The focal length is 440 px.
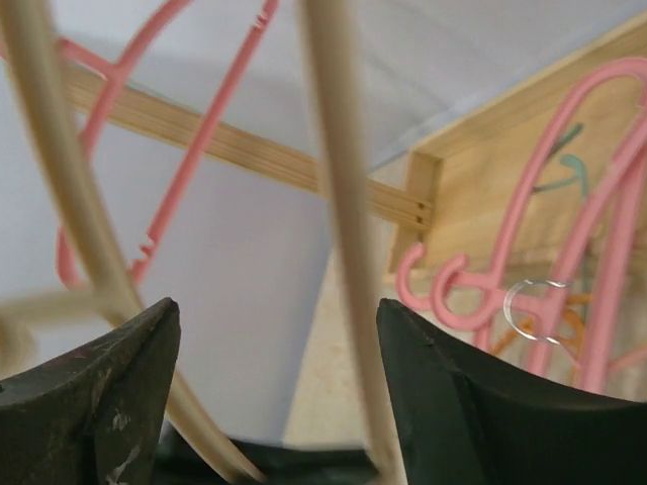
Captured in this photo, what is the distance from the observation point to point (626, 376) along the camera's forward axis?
371mm

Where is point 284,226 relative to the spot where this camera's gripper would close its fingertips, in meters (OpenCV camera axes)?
(-0.076, -0.057, 0.849)

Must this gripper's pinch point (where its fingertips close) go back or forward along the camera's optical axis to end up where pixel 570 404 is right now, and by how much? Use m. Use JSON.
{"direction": "back", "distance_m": 0.084}

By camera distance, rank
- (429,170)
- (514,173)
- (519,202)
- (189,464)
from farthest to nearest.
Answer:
1. (429,170)
2. (514,173)
3. (519,202)
4. (189,464)

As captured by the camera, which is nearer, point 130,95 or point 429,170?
point 130,95

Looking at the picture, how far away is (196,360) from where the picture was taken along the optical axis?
34.00 inches

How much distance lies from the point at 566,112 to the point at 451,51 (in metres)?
0.27

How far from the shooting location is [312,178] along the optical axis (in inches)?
23.50

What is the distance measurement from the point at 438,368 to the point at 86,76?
519 millimetres

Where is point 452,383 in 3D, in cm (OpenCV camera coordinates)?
(2.5, 2.7, 8.6)

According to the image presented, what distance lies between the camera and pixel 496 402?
0.07 meters

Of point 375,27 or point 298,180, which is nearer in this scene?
point 298,180

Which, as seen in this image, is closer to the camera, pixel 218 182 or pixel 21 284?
pixel 21 284

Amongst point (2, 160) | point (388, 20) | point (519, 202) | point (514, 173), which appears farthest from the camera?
point (2, 160)

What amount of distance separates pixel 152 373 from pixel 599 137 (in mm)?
506

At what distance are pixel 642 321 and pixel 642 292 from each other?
0.083 ft

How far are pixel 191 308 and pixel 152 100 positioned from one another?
47.8 cm

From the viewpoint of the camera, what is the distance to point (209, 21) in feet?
2.24

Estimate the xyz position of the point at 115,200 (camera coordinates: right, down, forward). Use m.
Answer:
(-0.415, -0.084, 0.844)

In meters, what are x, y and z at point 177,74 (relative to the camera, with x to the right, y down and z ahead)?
(-0.286, -0.328, 0.833)

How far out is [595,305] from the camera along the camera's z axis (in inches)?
13.35

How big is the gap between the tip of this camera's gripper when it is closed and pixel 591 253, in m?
0.33

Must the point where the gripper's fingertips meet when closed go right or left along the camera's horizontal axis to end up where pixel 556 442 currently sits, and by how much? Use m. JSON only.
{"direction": "right", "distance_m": 0.043}

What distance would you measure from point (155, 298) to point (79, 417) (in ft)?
2.73

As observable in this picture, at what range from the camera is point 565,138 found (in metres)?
0.41

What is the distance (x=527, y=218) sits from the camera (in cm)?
51.5

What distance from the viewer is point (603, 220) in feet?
1.26
